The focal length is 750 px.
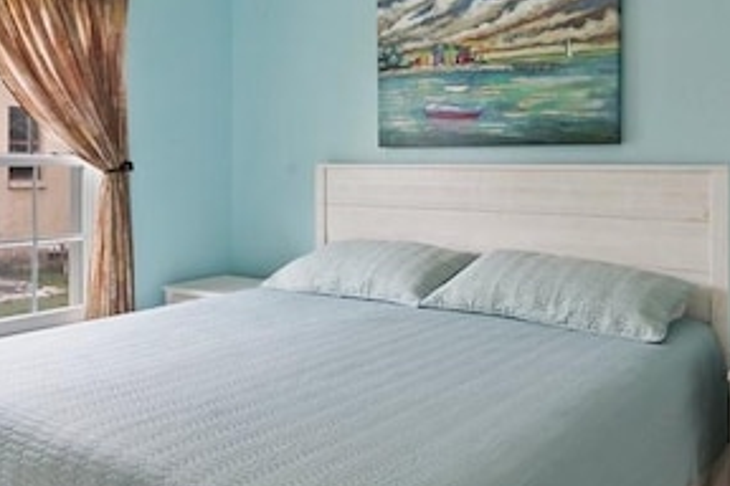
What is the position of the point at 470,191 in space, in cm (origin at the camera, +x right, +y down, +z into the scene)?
(47, -24, 325)

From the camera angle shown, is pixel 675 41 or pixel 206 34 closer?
pixel 675 41

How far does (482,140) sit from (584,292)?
96 cm

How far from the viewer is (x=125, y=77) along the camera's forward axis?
3.67 metres

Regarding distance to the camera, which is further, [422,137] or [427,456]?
[422,137]

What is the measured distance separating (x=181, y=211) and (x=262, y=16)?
3.75 ft

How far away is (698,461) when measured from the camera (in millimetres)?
2301

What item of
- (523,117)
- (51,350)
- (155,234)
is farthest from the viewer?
(155,234)

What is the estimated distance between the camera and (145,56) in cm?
379

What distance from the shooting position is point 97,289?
3615 mm

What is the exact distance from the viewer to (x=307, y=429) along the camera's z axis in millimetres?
1721

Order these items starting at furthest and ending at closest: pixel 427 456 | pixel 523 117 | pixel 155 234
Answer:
pixel 155 234 > pixel 523 117 > pixel 427 456

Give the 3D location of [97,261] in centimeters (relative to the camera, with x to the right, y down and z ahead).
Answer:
(-123, 7, 361)

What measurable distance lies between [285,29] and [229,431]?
2.72 m

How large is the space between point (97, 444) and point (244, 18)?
2994 mm

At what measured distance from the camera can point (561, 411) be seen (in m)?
1.79

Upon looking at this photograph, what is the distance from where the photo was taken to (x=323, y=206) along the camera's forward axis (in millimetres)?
3787

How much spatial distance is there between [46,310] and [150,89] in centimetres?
117

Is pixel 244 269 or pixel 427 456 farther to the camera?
pixel 244 269

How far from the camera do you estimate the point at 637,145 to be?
2867mm

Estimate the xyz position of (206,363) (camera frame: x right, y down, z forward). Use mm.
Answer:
(-446, 336, 2234)

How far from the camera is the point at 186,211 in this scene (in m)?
4.07

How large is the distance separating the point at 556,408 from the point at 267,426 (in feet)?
2.21
